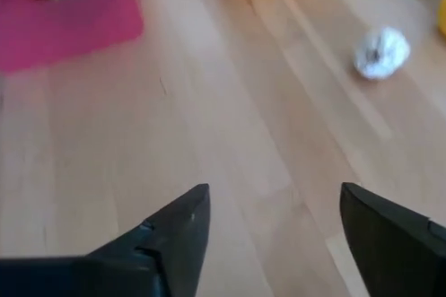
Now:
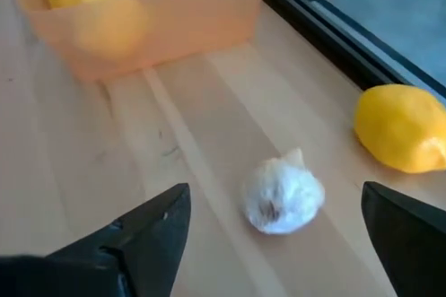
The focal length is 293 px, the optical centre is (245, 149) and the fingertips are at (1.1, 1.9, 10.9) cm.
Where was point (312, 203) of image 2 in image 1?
[402, 52]
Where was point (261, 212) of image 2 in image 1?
[367, 58]
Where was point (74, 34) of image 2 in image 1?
out of view
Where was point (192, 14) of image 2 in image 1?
out of view
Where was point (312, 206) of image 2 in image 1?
[402, 54]
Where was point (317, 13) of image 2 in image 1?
out of view
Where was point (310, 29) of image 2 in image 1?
out of view
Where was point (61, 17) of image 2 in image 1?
out of view
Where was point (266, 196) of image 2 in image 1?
[371, 46]
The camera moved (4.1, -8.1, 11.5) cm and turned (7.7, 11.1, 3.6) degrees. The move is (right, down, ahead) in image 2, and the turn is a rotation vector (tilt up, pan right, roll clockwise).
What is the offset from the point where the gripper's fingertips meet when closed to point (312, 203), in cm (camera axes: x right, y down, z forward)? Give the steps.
Match in image 1: (402, 52)
Lens distortion: small
With the camera's turn undone = (402, 52) rotated by (-7.7, -11.1, -3.6) degrees = (327, 93)
Parallax in y = 93 - 203 = -110 px
Pixels from centre = 93 - 149 = -56 px
Depth = (focal length * move down - pixels from centre * move ahead) / parallax = (293 * (-8.1) - (-56) * 11.5) / (-110) = (-2373.3 - (-644)) / (-110) = -1729.3 / (-110) = 15.7 cm
Right of the camera = (x - centre x) * depth / focal length = (312 - 245) * 15.7 / 293 = 3.6 cm
Down from the camera = (y - centre y) * depth / focal length = (203 - 149) * 15.7 / 293 = 2.9 cm
From the fingertips = (right, down, depth) - fingertips = (3.6, 2.9, 15.7) - (1.1, 1.9, 10.9) = (2.5, 1.0, 4.8) cm
If I closed now, would that point be between the fingertips? no
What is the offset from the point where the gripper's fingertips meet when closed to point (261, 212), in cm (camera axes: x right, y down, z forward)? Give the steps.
Match in image 1: (367, 58)
Lens distortion: small
With the camera's turn undone = (367, 58) rotated by (-7.7, -11.1, -3.6) degrees = (298, 98)
Parallax in y = 98 - 212 = -114 px
Pixels from centre = 98 - 149 = -51 px
Depth = (focal length * move down - pixels from centre * move ahead) / parallax = (293 * (-8.1) - (-51) * 11.5) / (-114) = (-2373.3 - (-586.5)) / (-114) = -1786.8 / (-114) = 15.7 cm
Right of the camera = (x - centre x) * depth / focal length = (261 - 245) * 15.7 / 293 = 0.9 cm
Down from the camera = (y - centre y) * depth / focal length = (212 - 149) * 15.7 / 293 = 3.4 cm
From the fingertips = (right, down, depth) - fingertips = (0.9, 3.4, 15.7) - (1.1, 1.9, 10.9) = (-0.2, 1.5, 4.8) cm
If I closed now, would that point be between the fingertips? no
